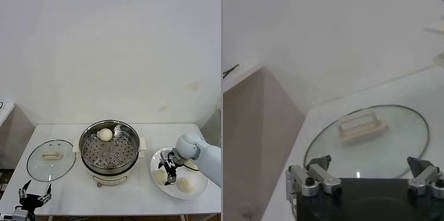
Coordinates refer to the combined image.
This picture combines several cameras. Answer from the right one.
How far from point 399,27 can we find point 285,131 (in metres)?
0.55

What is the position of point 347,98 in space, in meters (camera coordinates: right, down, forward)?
(0.049, -0.039, 0.662)

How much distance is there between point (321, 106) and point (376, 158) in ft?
1.19

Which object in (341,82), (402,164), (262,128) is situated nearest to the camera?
(402,164)

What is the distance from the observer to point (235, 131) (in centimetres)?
80.7

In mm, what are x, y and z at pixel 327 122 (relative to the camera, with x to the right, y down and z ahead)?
(-14, 34, 577)

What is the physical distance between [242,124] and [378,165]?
1.990ft

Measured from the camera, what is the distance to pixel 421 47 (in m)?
0.59

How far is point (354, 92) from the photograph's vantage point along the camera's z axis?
2.240 feet

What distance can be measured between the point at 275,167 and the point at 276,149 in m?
0.10

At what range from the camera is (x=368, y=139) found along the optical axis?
0.42 metres

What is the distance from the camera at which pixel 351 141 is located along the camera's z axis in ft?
1.44

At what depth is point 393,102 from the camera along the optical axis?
0.52 meters

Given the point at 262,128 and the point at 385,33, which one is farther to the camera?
the point at 262,128

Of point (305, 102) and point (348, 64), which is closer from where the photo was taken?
point (348, 64)

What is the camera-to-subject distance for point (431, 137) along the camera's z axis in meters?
0.35

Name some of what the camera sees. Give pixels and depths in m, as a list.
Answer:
- cover [367,140]: 0.420 m

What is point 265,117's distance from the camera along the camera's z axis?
771 mm
